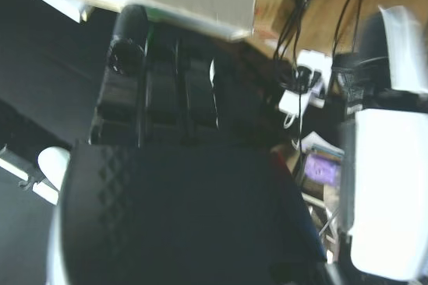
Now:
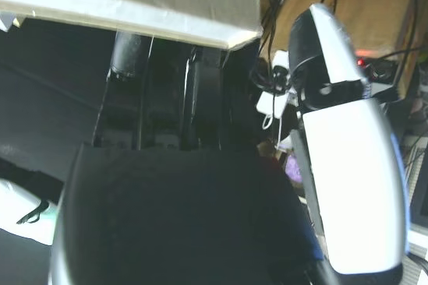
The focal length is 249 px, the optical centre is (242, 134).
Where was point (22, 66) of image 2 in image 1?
[69, 61]
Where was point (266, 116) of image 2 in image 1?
[287, 115]
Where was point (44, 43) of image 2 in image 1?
[88, 41]
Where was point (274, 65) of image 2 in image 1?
[298, 65]
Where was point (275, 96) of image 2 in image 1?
[301, 95]
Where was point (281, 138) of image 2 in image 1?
[300, 138]
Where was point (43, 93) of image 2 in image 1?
[86, 86]
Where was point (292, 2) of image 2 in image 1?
[317, 5]
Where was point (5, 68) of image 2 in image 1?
[55, 63]
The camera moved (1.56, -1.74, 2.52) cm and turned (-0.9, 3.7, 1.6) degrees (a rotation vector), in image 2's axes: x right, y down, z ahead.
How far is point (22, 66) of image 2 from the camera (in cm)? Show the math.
Same point in image 1: (69, 61)
Lens distortion: too large to triangulate
Depth by eye ≈ 36.8 cm
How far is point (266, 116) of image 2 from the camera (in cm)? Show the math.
Same point in image 1: (287, 115)
Lens distortion: small
With the camera's turn undone = (287, 115) rotated by (0.9, -3.7, -1.6) degrees = (270, 110)
Shift in y = 110 − 116 = -6 px, too small to triangulate
Depth by eye ≈ 68.2 cm
